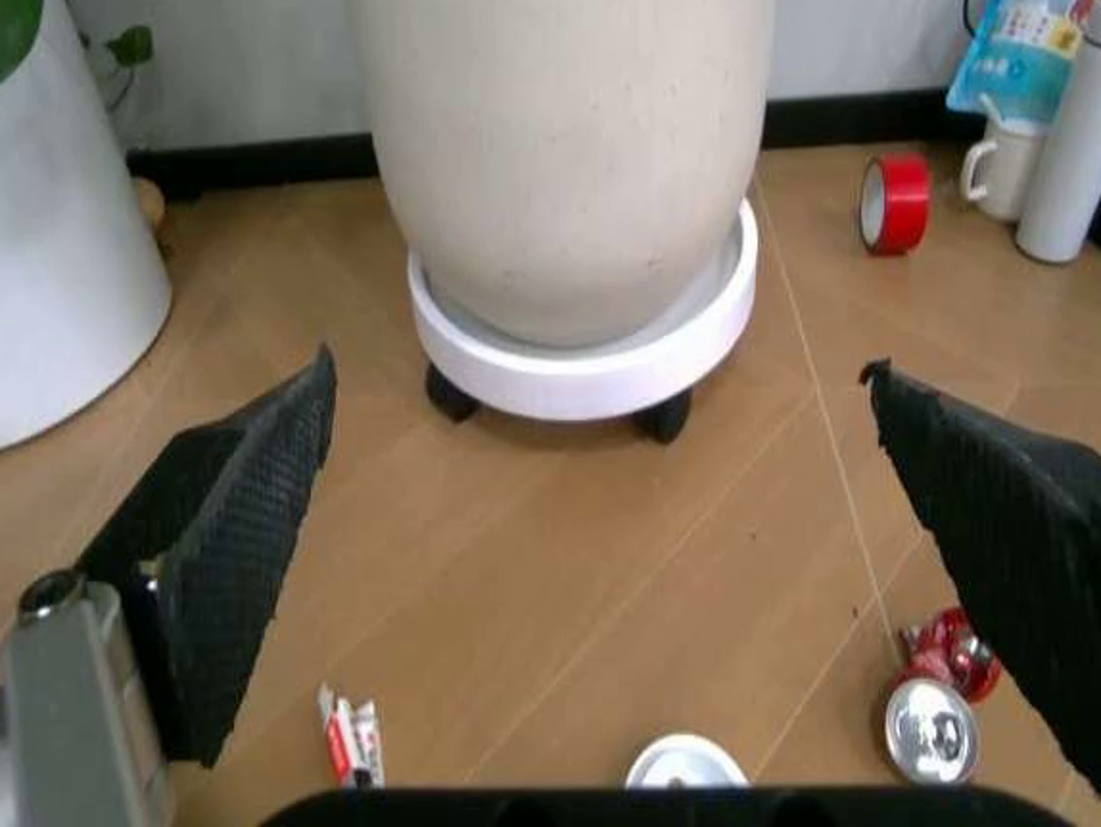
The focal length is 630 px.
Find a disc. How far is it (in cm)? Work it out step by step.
Position in the image: (685, 762)
Endpoints: (635, 760), (735, 760)
Apparent size = 735 - 635 = 100 px
Physical size: about 7.2 cm
Distance = focal length * physical size / apparent size = 630 * 7.2 / 100 = 45.4 cm
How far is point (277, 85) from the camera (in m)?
1.039
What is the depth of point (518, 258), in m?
0.522
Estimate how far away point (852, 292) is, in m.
0.764
